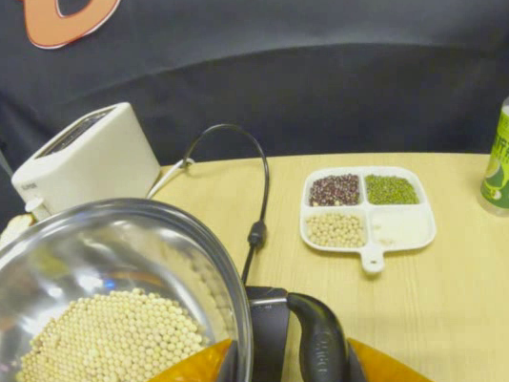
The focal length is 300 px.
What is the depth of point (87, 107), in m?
0.512
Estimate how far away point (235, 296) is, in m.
0.139
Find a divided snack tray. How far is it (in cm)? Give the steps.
Position in the image: (398, 224)
Edges: (299, 220), (434, 220)
Size in pixels = 434 - 299 = 135 px
Actual size ~ 16.4 cm
Depth = focal length * actual size / size in pixels = 300 * 16.4 / 135 = 36.4 cm
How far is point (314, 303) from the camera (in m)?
0.143
